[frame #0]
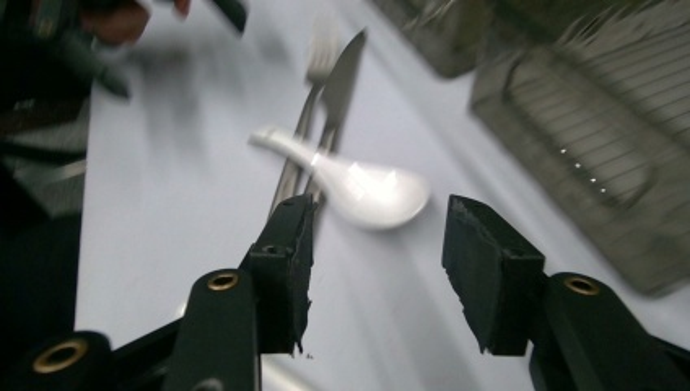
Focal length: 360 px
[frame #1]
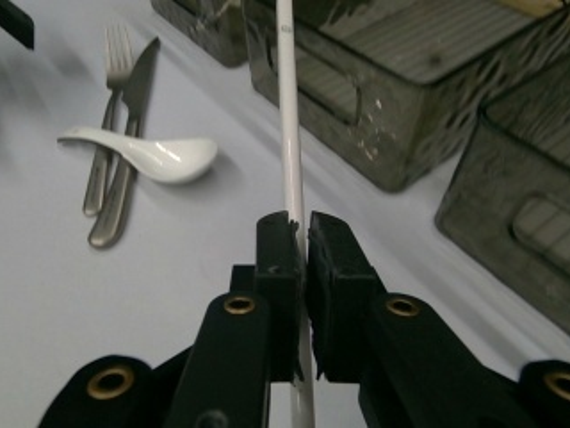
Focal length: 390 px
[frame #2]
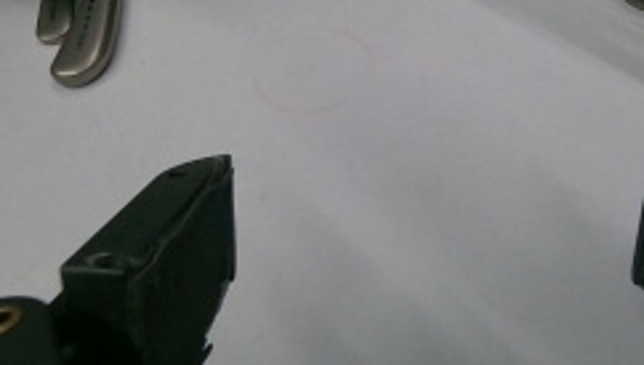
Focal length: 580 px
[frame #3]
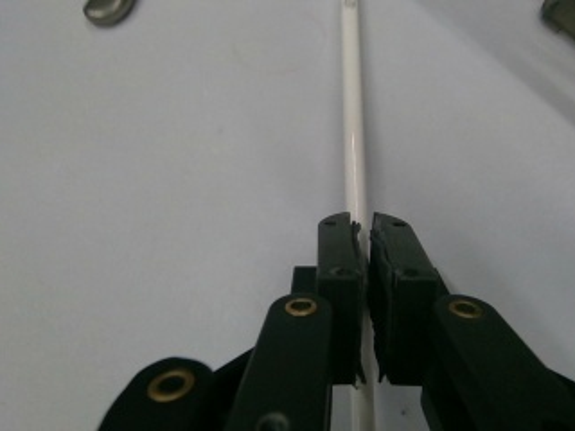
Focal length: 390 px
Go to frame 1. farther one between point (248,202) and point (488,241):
point (248,202)
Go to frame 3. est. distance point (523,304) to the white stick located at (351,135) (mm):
78
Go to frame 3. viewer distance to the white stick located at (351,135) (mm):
139
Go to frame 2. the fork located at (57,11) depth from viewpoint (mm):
221
